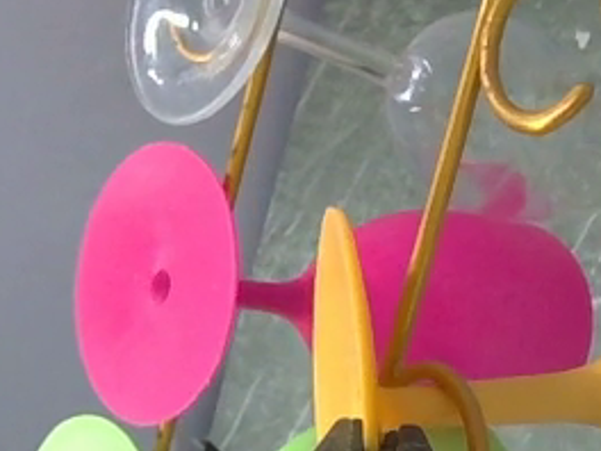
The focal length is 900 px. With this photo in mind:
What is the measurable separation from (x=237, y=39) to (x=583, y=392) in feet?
0.42

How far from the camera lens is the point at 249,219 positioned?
89.9cm

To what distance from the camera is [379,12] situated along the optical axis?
30.59 inches

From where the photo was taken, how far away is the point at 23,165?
788 mm

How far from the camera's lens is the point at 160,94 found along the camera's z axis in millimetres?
253

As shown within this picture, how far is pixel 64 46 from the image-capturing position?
782 millimetres

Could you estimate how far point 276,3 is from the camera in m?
0.23

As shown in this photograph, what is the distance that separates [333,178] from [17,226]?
10.66 inches

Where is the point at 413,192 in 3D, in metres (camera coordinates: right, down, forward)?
(0.088, -0.025, 0.697)

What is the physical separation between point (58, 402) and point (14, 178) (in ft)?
0.69

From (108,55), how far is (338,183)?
0.22 meters

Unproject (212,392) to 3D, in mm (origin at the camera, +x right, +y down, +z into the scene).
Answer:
(-87, 169, 908)

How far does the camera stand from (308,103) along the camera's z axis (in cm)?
84.4

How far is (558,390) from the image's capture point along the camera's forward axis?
163 millimetres

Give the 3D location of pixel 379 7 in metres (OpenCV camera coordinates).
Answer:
(0.068, -0.182, 0.778)

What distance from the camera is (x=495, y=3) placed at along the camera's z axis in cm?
17.7

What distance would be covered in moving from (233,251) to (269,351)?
0.61m
